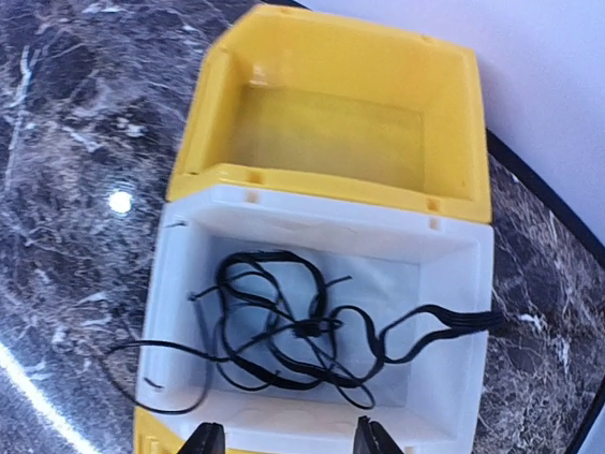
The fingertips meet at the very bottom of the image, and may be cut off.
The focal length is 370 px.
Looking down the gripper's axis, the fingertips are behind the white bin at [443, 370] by three inches.
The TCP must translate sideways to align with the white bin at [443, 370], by three inches right.
